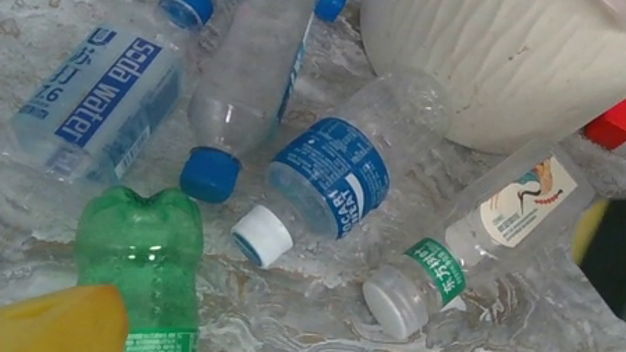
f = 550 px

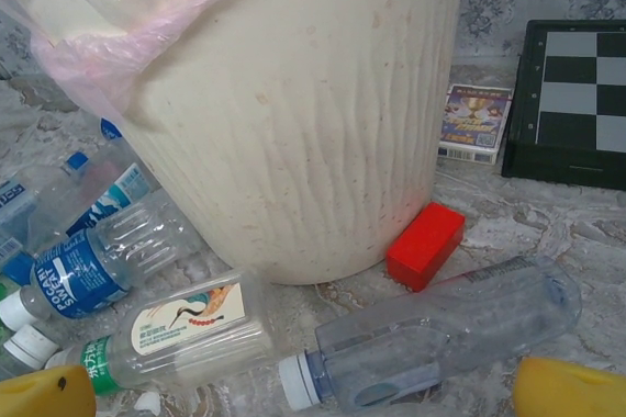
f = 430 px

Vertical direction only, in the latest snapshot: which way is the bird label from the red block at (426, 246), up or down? down
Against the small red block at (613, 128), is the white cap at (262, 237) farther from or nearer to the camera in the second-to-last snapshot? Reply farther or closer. closer
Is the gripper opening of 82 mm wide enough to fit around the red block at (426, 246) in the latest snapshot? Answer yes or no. yes
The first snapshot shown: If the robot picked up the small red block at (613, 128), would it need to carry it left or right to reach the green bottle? left
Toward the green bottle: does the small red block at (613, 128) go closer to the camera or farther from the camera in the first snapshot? closer
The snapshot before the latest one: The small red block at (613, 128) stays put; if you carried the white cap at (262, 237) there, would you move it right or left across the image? right
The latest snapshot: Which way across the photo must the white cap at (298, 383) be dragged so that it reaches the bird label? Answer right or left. left
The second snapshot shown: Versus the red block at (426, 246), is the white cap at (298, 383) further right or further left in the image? left
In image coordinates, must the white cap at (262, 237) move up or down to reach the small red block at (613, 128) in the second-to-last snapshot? up
